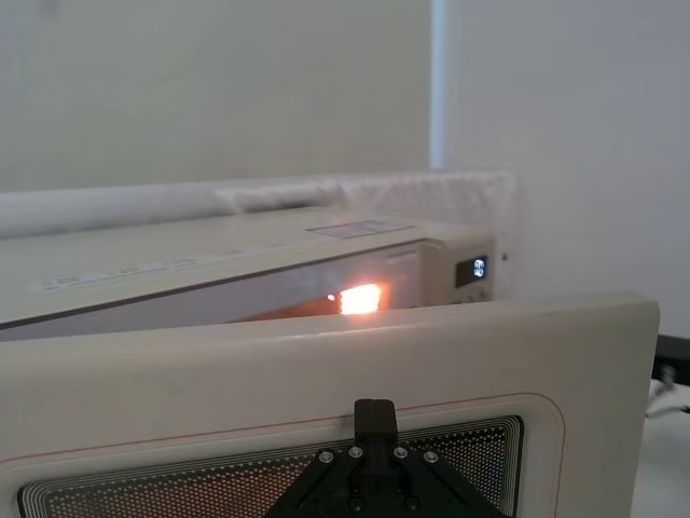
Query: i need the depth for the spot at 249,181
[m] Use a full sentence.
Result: In camera coordinates, the spot at 249,181 has a depth of 0.573 m.
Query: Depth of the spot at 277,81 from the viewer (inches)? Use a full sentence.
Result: The depth of the spot at 277,81 is 28.2 in.
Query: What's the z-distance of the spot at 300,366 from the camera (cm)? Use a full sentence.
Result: The z-distance from the camera to the spot at 300,366 is 16.8 cm.
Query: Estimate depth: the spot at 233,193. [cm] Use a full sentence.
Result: The depth of the spot at 233,193 is 54.5 cm.
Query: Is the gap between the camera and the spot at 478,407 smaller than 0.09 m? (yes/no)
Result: no
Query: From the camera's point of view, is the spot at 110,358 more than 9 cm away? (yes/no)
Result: yes
